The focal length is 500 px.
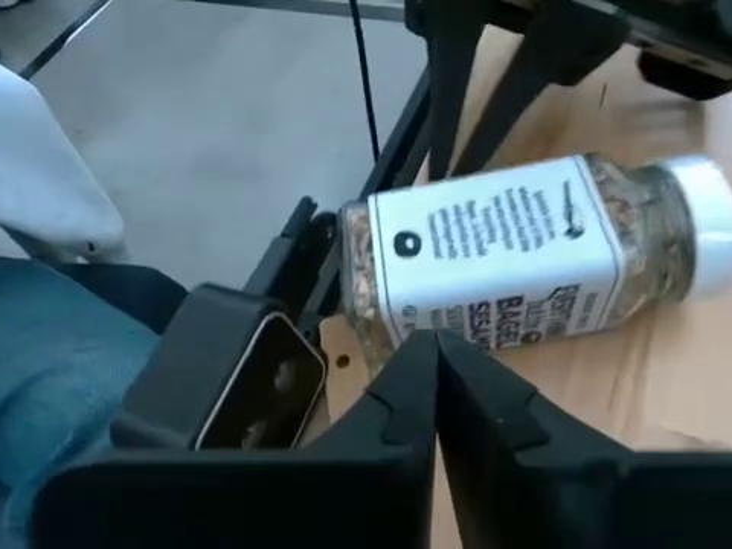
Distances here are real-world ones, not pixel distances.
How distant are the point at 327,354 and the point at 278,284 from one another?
1.31 inches

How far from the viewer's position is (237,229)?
126.4 cm

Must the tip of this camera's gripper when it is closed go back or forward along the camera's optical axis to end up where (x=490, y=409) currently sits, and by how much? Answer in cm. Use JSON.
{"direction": "back", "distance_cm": 4.0}

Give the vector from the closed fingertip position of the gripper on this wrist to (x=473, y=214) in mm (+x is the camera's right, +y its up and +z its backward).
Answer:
(14, 35, -27)

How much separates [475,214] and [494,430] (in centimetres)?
8.1

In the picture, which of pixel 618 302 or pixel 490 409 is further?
pixel 618 302

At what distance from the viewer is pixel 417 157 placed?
8.15 inches

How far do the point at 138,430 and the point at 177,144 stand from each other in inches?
59.37

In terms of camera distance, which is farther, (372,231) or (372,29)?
(372,29)

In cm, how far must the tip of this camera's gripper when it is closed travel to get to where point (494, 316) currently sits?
3.4

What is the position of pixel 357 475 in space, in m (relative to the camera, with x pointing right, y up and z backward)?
(-0.001, -0.014, -0.035)

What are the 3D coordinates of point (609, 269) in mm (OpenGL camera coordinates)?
(62, 1, -124)

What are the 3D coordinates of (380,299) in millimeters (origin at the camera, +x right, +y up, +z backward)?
(4, -7, -130)

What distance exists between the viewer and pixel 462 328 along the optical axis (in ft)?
0.460

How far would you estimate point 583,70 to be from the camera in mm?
165

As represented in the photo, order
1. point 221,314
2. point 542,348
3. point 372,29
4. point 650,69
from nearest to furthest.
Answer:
point 221,314 → point 542,348 → point 650,69 → point 372,29

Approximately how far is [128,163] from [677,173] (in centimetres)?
157.3

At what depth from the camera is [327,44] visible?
158.3cm

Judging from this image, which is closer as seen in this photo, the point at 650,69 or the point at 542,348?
the point at 542,348

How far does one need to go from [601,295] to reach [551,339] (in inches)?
1.08

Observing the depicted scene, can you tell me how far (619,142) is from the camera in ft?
0.629

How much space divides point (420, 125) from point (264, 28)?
1.706m

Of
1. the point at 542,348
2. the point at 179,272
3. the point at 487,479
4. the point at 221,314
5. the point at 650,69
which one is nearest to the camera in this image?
the point at 487,479

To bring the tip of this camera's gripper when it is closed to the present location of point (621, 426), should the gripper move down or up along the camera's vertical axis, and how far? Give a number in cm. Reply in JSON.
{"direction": "down", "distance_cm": 2.5}

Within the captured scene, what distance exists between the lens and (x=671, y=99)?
198 millimetres

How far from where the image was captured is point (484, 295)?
0.127 m

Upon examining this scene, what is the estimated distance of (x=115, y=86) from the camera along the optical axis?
1690mm
